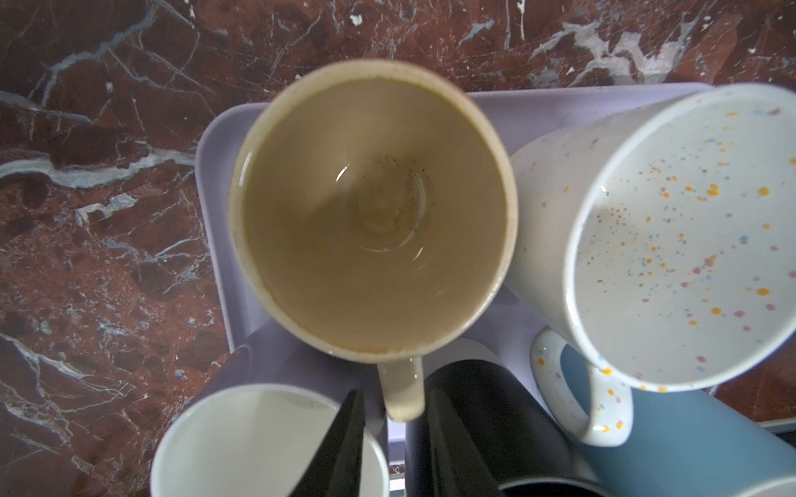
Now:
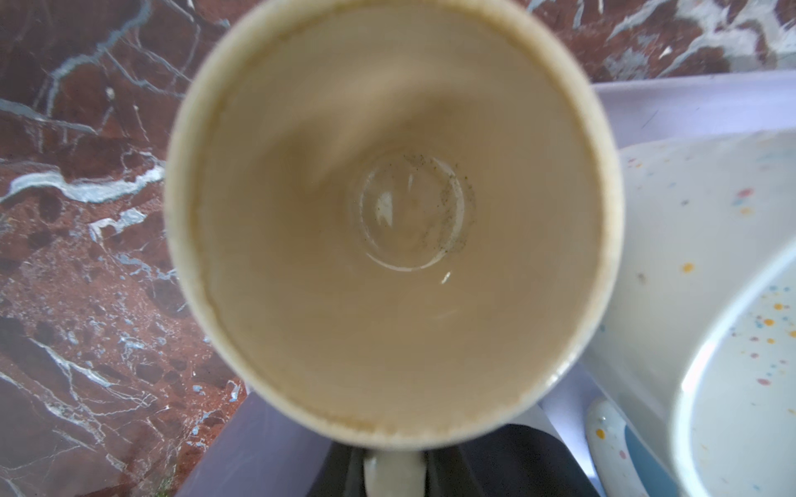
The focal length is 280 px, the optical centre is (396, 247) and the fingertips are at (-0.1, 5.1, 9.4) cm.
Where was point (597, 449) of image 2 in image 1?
[539, 374]
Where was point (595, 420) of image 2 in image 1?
[537, 351]
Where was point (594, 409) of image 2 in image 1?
[536, 342]
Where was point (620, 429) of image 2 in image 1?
[557, 355]
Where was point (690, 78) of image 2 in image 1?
[586, 87]
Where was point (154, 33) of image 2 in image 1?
[157, 37]
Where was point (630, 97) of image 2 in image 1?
[548, 101]
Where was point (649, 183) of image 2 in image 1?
[551, 149]
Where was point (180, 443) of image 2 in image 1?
[157, 434]
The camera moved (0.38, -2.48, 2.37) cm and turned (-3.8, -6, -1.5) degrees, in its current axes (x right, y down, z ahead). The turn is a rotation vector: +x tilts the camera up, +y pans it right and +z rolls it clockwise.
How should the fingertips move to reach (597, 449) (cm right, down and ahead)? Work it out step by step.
In image 1: (539, 374)
Lens distortion: small
Without the rotation = (539, 374) rotated by (3.8, 6, 1.5) degrees = (570, 363)
Parallax in y = 363 − 449 = -86 px
Pixels from centre = 363 − 247 = 116 px
Depth = (focal length × move down − pixels from centre × move ahead) ÷ parallax = (280 × (-2.48) − 116 × 2.37) ÷ (-86) = (-694.4 − 274.92) ÷ (-86) = -969.32 ÷ (-86) = 11.3 cm
Right of the camera ≈ 8.1 cm
Down from the camera ≈ 7.6 cm
Offset = (right, down, depth) − fingertips = (8.1, 7.6, 11.3) − (-0.1, 5.1, 9.4) = (8.2, 2.5, 1.9) cm
Between the fingers? no
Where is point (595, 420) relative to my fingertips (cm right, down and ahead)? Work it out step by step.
In image 1: (537, 351)
Lens distortion: small
Without the rotation = (537, 351) rotated by (3.8, 6, 1.5) degrees = (569, 340)
Parallax in y = 340 − 420 = -80 px
Pixels from centre = 340 − 247 = 93 px
Depth = (focal length × move down − pixels from centre × move ahead) ÷ parallax = (280 × (-2.48) − 93 × 2.37) ÷ (-80) = (-694.4 − 220.41) ÷ (-80) = -914.81 ÷ (-80) = 11.4 cm
Right of the camera ≈ 8.1 cm
Down from the camera ≈ 6.6 cm
Offset = (right, down, depth) − fingertips = (8.1, 6.6, 11.4) − (-0.1, 5.1, 9.4) = (8.2, 1.5, 2.0) cm
Between the fingers? no
